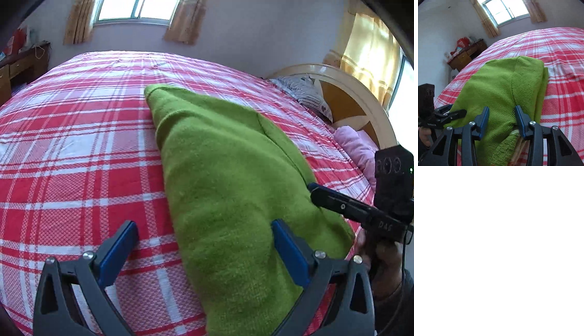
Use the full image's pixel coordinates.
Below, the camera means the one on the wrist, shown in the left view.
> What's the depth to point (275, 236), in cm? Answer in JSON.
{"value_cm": 10}
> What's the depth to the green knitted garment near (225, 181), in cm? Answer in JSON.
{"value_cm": 11}
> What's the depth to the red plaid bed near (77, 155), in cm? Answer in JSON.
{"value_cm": 13}
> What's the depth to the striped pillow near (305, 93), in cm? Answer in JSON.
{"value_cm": 90}
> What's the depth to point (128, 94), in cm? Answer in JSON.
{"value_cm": 25}
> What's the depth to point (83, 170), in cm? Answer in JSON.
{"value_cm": 12}
